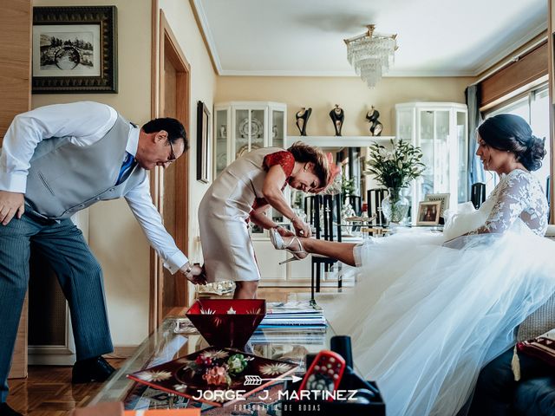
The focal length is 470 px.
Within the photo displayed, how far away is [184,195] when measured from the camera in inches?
159

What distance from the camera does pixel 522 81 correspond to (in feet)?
16.1

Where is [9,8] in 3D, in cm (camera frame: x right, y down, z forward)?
(-131, -97, 230)

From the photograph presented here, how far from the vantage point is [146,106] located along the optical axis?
270cm

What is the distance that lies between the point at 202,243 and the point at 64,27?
1426 millimetres

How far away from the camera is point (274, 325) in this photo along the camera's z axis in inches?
61.2

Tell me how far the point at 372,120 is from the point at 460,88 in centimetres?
124

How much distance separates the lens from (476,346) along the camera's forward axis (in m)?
1.48

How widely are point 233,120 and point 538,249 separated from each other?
4.54 meters

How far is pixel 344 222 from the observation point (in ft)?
19.1

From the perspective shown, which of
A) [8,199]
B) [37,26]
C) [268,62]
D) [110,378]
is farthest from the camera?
[268,62]

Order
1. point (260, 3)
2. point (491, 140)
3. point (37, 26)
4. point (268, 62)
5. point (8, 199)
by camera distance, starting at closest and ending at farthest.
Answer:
point (8, 199), point (491, 140), point (37, 26), point (260, 3), point (268, 62)

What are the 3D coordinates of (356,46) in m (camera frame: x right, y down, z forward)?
(0.77, -1.57, 4.60)

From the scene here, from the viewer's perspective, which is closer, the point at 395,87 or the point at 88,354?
the point at 88,354

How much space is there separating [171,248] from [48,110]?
77 cm

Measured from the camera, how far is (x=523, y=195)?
1959 mm

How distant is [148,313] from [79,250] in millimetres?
685

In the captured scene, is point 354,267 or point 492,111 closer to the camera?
point 354,267

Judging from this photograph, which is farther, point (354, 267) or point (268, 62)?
point (268, 62)

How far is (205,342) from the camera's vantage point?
140cm

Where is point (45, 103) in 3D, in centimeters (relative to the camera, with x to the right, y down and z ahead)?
(-128, -58, 261)

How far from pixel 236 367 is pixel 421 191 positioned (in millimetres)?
5297

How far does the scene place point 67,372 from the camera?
2.38 m
